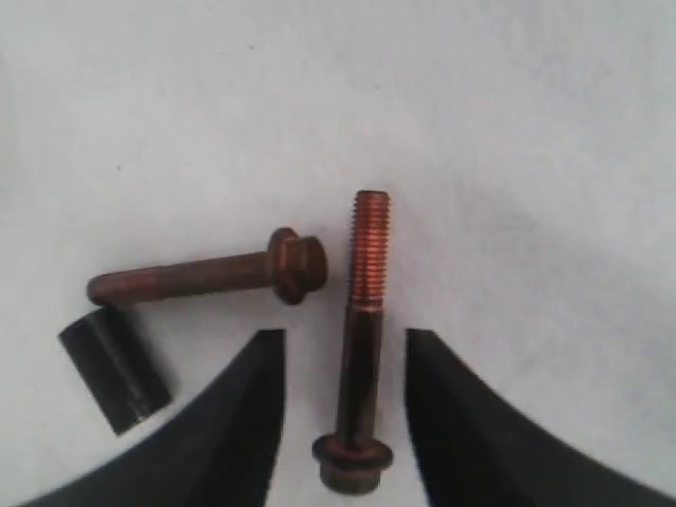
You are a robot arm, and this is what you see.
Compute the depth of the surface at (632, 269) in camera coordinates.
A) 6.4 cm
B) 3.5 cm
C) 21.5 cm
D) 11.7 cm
D
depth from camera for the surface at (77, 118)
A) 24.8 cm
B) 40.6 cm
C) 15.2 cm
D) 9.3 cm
C
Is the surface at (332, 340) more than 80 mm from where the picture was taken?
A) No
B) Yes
B
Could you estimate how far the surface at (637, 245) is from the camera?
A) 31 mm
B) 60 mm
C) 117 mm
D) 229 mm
C
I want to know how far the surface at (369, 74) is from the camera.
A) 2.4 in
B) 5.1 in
B
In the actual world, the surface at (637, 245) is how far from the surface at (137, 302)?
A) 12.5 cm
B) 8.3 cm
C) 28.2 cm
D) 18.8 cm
A
